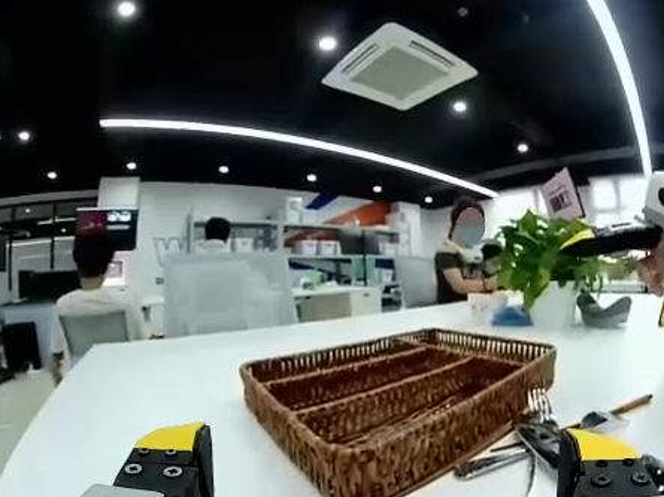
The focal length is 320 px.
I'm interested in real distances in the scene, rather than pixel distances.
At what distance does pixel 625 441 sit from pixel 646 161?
4541mm

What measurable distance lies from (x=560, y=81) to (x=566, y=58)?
1.136 feet

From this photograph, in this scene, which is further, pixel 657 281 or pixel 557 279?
pixel 557 279

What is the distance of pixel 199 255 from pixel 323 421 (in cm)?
90.6

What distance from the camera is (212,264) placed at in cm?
102.8

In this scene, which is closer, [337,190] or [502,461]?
[502,461]

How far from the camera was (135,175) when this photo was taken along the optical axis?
3801 millimetres

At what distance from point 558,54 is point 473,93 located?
0.961 meters

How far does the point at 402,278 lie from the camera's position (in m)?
1.906

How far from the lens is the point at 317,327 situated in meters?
0.936

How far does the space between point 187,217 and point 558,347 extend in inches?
174.00

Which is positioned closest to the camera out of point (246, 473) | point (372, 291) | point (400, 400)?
point (246, 473)

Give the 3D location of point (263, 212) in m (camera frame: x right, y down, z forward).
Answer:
(-1.039, -0.541, 4.650)

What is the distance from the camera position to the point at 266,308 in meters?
1.050

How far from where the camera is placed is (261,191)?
474.4cm

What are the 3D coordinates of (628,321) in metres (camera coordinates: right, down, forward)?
(0.797, 0.182, 0.552)

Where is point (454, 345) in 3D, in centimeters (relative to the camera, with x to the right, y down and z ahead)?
(20.2, 16.2, 47.9)

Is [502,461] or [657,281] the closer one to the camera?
[502,461]

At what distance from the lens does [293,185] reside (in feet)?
16.243

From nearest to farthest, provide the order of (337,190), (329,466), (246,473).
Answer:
(329,466) < (246,473) < (337,190)

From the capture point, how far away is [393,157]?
416.9 cm

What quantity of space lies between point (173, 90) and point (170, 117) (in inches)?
18.81

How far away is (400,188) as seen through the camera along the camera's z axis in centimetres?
517.8
